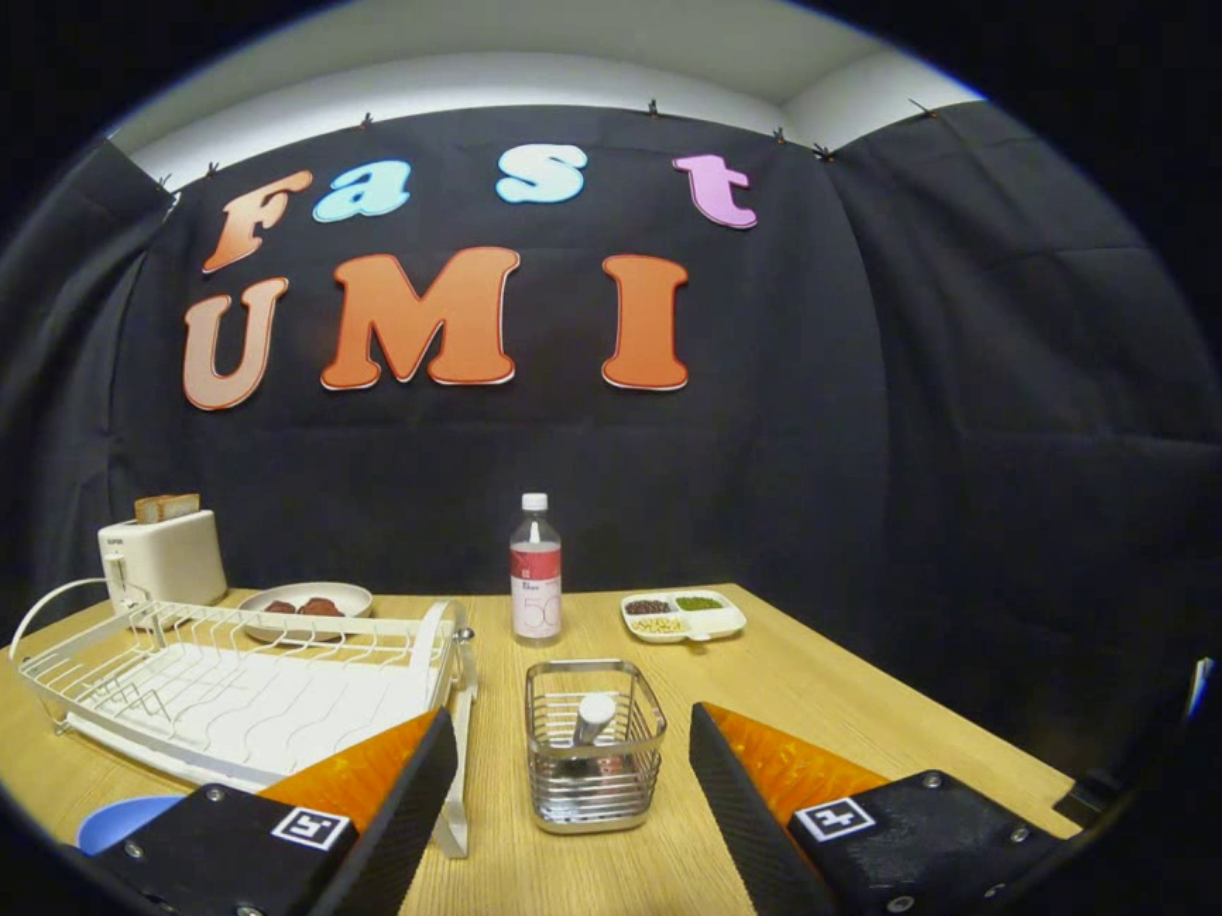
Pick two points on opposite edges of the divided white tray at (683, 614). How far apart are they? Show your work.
Physical size ≈ 15.0 cm
Edges: (622, 616), (744, 616)
Size in the image = 744 - 622 = 122 px
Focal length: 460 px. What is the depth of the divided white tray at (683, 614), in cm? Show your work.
Depth = focal length · physical size / size in the image = 460 · 15.0 / 122 = 56.6 cm
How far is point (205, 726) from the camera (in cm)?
25.3
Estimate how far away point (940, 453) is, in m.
0.601
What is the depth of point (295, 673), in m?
0.379
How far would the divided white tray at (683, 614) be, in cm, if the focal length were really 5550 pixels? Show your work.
Depth = focal length · physical size / size in the image = 5550 · 15.0 / 122 = 682.4 cm
